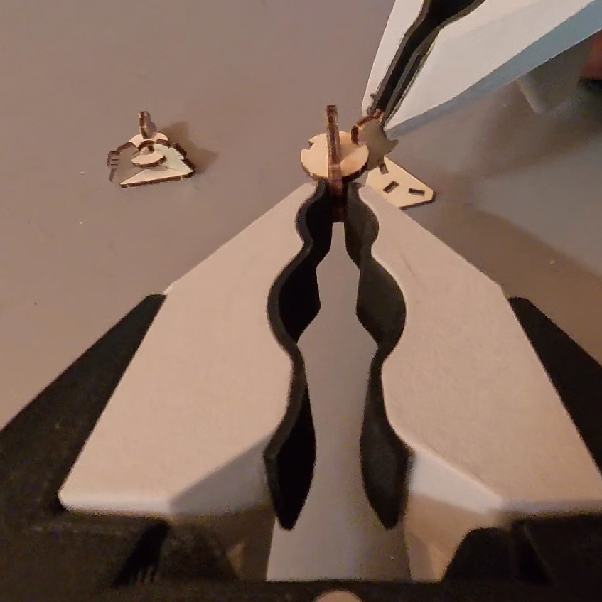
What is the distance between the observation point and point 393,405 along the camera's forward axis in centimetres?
7.7

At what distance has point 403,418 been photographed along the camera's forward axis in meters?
0.07

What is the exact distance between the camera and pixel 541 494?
66 millimetres

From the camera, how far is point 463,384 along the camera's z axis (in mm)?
79

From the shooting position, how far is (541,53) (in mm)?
132

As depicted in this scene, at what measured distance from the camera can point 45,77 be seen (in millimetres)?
266
